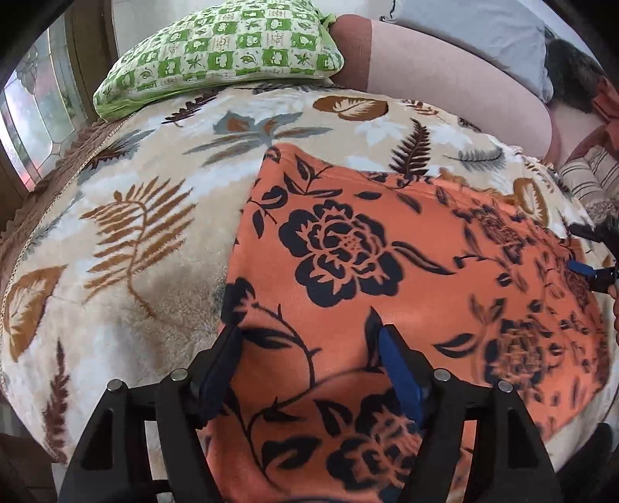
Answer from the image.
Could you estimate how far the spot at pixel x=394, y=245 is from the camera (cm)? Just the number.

15.3

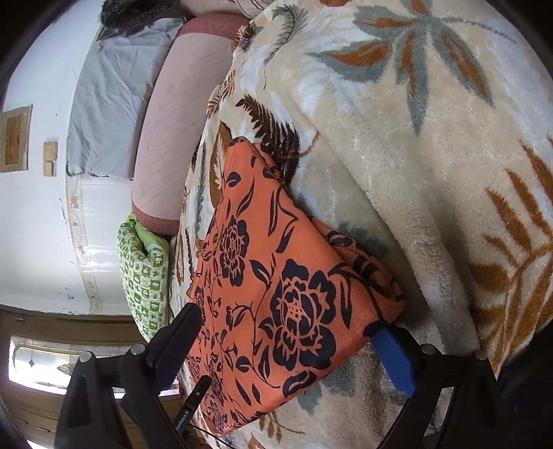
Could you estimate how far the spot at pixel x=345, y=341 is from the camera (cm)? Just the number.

9.5

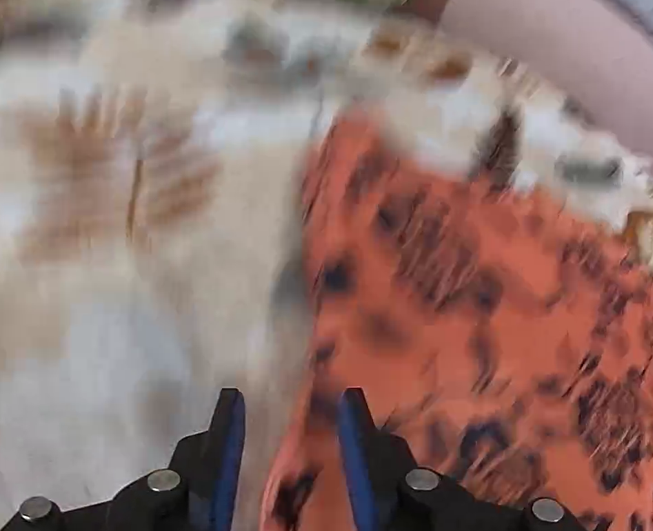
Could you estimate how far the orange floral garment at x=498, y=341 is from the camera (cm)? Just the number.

21.4

